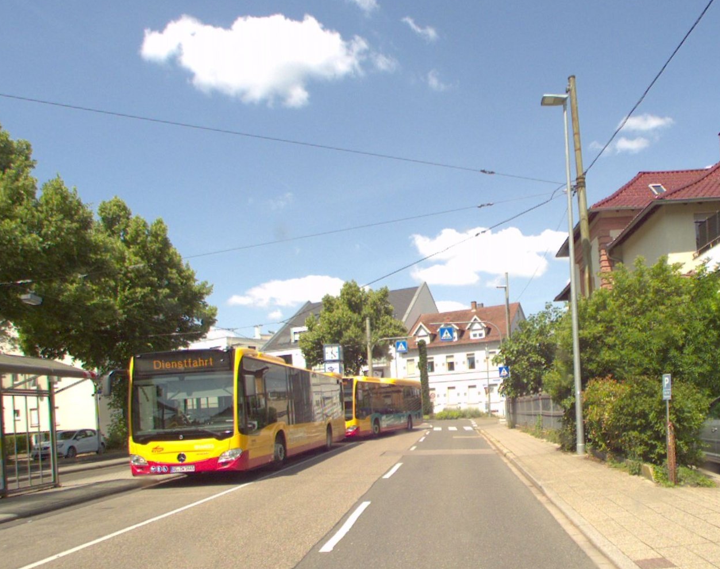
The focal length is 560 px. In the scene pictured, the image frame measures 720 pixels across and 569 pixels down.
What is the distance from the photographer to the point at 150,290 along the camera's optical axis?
32780mm

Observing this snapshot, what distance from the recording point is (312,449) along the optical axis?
57.4ft

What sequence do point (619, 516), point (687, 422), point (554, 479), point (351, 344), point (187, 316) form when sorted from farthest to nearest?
point (351, 344)
point (187, 316)
point (554, 479)
point (687, 422)
point (619, 516)

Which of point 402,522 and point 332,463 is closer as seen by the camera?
point 402,522

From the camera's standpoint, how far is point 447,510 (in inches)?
294

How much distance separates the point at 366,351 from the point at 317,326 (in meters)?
5.75

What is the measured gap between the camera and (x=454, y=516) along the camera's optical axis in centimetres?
702

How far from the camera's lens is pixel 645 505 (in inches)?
259

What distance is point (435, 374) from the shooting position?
6419 cm

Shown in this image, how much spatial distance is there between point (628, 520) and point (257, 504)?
5.73 metres

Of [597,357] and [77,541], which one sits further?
[597,357]

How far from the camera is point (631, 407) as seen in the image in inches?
361

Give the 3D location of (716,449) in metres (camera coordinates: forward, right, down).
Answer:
(9.46, 6.84, 3.02)

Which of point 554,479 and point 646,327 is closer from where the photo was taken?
point 554,479

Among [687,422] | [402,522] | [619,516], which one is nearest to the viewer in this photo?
[619,516]

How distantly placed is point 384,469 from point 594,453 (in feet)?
16.5

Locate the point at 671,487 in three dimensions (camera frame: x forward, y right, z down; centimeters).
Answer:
(762, 481, 301)

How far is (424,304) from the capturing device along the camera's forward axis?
74.3m

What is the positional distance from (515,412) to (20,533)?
75.5 ft

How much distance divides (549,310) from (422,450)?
12941mm

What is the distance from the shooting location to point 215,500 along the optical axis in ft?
31.8

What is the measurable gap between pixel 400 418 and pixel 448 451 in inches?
527

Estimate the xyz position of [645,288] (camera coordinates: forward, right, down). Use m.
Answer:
(13.06, 6.99, 0.02)
